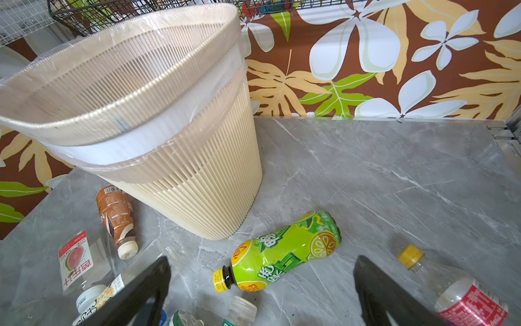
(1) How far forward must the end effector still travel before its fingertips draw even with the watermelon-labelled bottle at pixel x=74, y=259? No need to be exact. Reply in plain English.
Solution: Measured along the approach axis, the fingertips are short of the watermelon-labelled bottle at pixel x=74, y=259 by 167 mm.
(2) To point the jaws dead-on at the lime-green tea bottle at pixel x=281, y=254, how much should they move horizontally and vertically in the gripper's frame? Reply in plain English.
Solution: Aligning the claw with the lime-green tea bottle at pixel x=281, y=254 in the gripper's frame takes 31 mm to the right and 148 mm down.
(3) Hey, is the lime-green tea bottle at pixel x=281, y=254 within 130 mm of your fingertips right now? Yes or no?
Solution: No.
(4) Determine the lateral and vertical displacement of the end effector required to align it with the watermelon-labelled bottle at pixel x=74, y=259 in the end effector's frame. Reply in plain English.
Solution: In the end effector's frame, pointing the fingers straight at the watermelon-labelled bottle at pixel x=74, y=259 calls for a shift of 354 mm to the left and 221 mm down.
